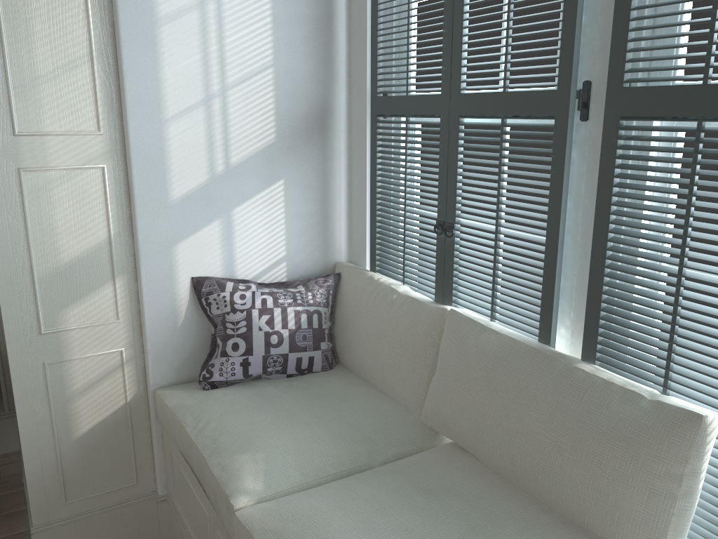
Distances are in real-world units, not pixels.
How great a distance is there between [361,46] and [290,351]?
1.09 meters

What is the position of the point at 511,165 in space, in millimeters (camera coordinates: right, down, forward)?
(391, -265, 1595)

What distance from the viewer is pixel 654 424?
1.24 m

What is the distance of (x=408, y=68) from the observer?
1923 mm

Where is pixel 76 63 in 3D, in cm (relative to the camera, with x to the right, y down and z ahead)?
(-83, -61, 184)

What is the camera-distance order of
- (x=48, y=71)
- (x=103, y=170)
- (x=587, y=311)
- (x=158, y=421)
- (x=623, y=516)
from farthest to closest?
(x=158, y=421) > (x=103, y=170) > (x=48, y=71) > (x=587, y=311) > (x=623, y=516)

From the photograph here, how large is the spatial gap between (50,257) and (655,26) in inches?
68.4

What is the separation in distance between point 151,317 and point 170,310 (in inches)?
2.6

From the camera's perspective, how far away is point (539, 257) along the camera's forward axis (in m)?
1.55

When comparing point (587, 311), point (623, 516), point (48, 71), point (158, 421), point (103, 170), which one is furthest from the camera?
point (158, 421)

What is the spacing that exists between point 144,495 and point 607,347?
169 centimetres

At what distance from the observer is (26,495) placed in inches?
87.6

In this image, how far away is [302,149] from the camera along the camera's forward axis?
223 cm

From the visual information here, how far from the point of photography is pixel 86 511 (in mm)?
2137

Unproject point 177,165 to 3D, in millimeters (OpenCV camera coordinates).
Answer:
(-587, -335, 2015)

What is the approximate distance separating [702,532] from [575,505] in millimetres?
248

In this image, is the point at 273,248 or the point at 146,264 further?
the point at 273,248

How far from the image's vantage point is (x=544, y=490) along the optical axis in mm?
1422

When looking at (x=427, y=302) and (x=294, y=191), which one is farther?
(x=294, y=191)

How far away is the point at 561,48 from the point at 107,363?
1666mm

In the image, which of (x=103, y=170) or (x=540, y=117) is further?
(x=103, y=170)

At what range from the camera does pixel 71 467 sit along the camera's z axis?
6.83 ft

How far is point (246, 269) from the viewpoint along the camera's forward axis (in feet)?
7.26
